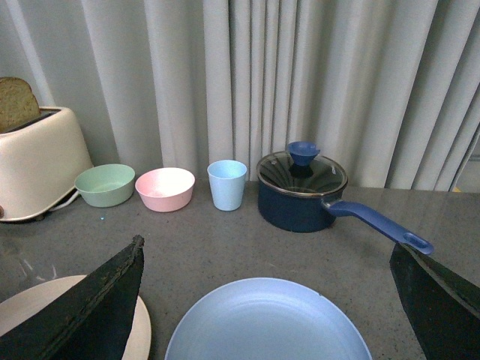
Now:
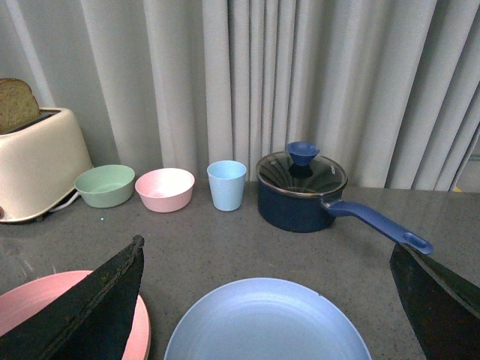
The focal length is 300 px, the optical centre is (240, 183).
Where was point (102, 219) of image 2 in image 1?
[102, 218]
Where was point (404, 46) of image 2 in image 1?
[405, 46]
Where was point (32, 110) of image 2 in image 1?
[32, 109]
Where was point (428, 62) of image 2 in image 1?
[429, 62]
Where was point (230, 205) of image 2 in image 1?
[230, 204]
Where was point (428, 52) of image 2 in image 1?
[429, 52]
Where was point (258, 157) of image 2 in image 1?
[258, 156]
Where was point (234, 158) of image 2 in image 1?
[234, 158]
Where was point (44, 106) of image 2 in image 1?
[44, 105]
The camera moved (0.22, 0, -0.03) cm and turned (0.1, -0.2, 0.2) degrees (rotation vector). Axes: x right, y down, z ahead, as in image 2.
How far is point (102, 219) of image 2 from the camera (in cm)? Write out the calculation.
Match in image 1: (102, 218)
Lens distortion: small
Corrected for the turn = (102, 218) rotated by (-0.1, 0.2, -0.2) degrees = (103, 219)
Disparity in x = 103 - 102 = 1 px, too small to triangulate
Estimated depth ≈ 56.7 cm
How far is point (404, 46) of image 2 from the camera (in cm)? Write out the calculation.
Match in image 1: (405, 46)
Lens distortion: small
Corrected for the turn = (405, 46) rotated by (-0.1, 0.2, -0.2) degrees = (406, 46)
Disparity in x = 406 - 404 = 2 px, too small to triangulate
Estimated depth ≈ 52.8 cm
